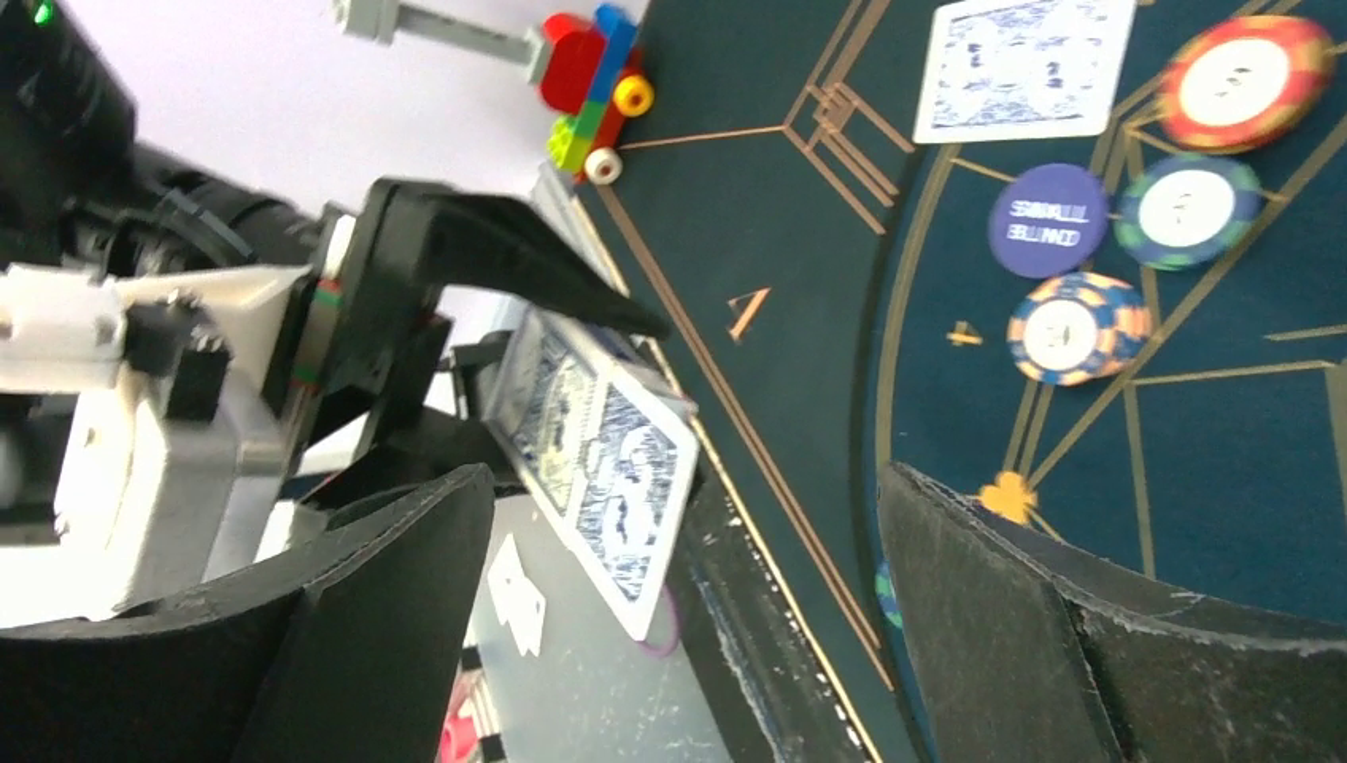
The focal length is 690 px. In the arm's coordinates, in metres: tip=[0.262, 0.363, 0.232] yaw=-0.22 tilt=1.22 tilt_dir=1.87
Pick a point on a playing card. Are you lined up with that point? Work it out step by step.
Playing card: at (1026, 54)
Going straight down, the gripper lands at: (1109, 499)
Gap right in the image: about -0.012 m
Gap up in the image: about 0.191 m
Image right, in the arm's axes = (cos(yaw), sin(yaw)) = (cos(-0.22), sin(-0.22)) = (0.976, -0.218)
Image up, in the arm's axes = (-sin(yaw), cos(yaw)) = (0.218, 0.976)
Move = gap right * image right + gap up * image up = -0.012 * (0.976, -0.218) + 0.191 * (0.218, 0.976) = (0.030, 0.189) m
Goal = tip + move = (0.262, 0.363) + (0.030, 0.189) = (0.292, 0.552) m
Distance to move = sqrt(0.030^2 + 0.189^2) = 0.191 m
Lined up (within 0.02 m)? 0.191 >= 0.02, so no
